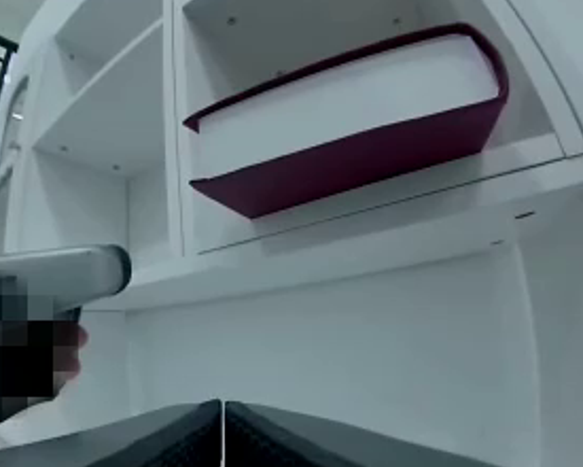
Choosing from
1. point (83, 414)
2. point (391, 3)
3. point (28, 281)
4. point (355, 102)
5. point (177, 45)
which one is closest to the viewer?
point (28, 281)

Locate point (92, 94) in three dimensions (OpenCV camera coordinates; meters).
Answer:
(-0.300, -0.224, 0.418)

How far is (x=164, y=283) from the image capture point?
0.276 m

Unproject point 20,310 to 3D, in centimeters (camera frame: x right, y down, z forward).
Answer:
(-9.0, 2.6, 8.2)

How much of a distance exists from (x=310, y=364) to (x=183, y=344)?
0.795ft

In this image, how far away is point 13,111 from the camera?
603 mm

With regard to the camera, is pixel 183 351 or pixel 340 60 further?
pixel 183 351

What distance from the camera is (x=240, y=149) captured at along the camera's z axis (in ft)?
0.533

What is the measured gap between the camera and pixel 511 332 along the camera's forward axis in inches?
13.54

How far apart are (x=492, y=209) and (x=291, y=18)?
0.344m

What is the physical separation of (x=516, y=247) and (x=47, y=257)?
1.452ft

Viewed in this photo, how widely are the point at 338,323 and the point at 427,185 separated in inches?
11.31

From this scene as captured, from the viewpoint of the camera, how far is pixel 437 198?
18.4 centimetres

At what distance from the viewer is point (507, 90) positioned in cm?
12.4

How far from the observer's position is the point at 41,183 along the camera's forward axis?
49.1cm

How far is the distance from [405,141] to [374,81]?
0.104 ft

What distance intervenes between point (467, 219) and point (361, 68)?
0.377 feet

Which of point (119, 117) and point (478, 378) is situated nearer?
point (478, 378)

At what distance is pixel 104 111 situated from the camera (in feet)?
1.515

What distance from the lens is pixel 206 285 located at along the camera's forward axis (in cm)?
33.1

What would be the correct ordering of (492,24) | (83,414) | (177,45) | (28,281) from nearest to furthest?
(28,281) < (492,24) < (177,45) < (83,414)

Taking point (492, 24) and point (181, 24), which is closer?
point (492, 24)

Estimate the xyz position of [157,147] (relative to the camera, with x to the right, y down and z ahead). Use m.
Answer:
(-0.263, -0.177, 0.598)
